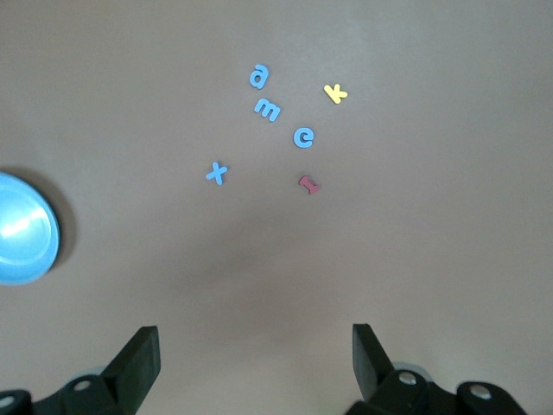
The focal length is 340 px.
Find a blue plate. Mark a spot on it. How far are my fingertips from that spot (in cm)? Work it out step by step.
Where the fingertips would meet: pixel (256, 330), depth ≈ 16.4 cm
Blue plate: pixel (29, 231), depth ≈ 57.9 cm
Ahead = object depth − fingertip depth = 57.9 − 16.4 = 41.5 cm
Right of the fingertips ≈ -42.4 cm
Down from the fingertips ≈ -2.1 cm
Total distance = √(ahead² + right² + down²) = √(41.5² + (-42.4)² + (-2.1)²) = 59.4 cm
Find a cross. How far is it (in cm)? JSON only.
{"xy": [218, 172], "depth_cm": 55.0}
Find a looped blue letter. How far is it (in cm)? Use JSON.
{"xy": [304, 136], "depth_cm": 53.4}
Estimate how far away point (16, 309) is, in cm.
62.7
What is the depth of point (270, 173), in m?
0.553
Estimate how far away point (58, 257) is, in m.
0.599
